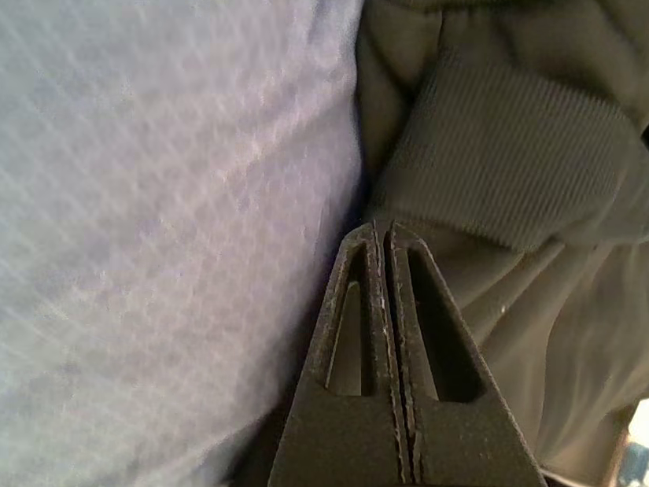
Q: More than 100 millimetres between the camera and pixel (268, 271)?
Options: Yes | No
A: Yes
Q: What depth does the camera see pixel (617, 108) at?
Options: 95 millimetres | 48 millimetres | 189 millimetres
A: 189 millimetres
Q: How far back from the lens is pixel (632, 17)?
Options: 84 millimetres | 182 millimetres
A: 182 millimetres
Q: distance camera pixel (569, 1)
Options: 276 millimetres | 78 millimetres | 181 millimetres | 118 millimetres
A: 181 millimetres
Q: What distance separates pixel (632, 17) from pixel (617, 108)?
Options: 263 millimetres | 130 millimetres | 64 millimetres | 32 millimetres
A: 32 millimetres
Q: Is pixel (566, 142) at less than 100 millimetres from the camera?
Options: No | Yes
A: No
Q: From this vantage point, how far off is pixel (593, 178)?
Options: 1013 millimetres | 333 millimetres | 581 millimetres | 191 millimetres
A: 191 millimetres
